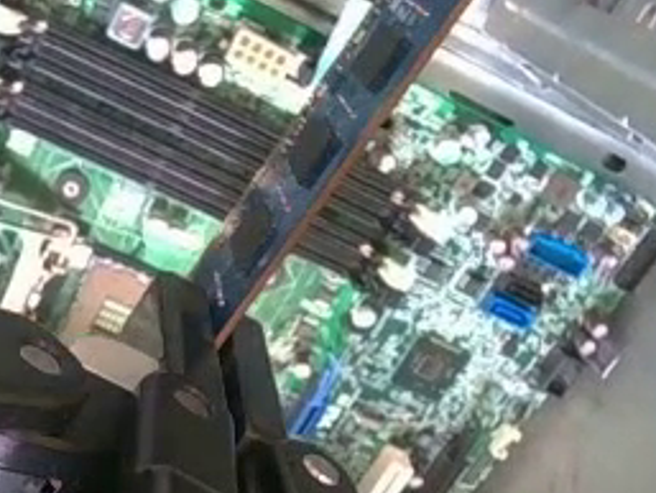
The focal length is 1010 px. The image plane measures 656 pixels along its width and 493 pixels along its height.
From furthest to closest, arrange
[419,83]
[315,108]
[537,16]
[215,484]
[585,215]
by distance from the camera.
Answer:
[585,215] → [419,83] → [537,16] → [315,108] → [215,484]

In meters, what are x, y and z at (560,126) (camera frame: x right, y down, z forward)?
(0.077, -0.039, 0.366)

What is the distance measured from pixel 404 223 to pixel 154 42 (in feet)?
0.329

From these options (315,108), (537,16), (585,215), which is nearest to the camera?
(315,108)

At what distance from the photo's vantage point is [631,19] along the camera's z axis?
258 mm

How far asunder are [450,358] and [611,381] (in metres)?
0.056

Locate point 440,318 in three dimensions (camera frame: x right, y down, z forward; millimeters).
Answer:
(40, 27, 376)

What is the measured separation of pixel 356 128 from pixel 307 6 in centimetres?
19.9

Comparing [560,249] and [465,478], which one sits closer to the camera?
[560,249]

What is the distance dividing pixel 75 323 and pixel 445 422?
0.146 m

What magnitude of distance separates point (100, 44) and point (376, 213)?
0.106 meters

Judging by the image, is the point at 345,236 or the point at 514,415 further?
the point at 514,415

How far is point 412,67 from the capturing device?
144mm

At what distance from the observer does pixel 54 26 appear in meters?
0.312

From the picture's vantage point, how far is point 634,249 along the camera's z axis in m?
0.377

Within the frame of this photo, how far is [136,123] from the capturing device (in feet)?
1.073

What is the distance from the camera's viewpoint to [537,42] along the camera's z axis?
305mm

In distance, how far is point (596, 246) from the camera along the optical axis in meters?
0.372

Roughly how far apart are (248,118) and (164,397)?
0.220 metres

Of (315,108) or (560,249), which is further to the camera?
(560,249)

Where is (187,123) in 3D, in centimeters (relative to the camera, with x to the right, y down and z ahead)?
(-4.5, -3.9, 32.9)

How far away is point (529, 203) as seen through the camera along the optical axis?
0.365m

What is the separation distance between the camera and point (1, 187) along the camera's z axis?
0.330 m
